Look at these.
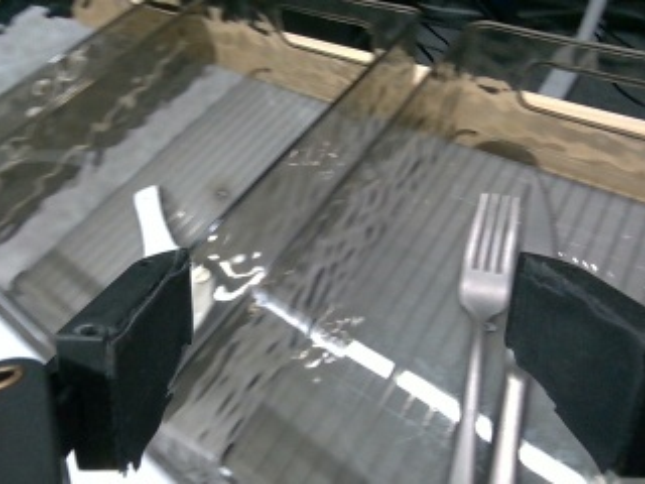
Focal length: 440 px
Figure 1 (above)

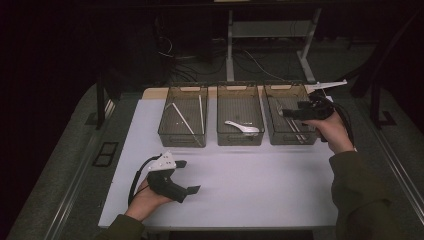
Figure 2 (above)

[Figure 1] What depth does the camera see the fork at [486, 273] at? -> 234 mm
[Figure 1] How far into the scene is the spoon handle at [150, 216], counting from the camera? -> 269 mm
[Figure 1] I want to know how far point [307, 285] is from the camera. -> 203 mm
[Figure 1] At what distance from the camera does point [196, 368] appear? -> 151 mm
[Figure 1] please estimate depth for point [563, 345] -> 82 mm
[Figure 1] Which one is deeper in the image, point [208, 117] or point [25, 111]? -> point [208, 117]
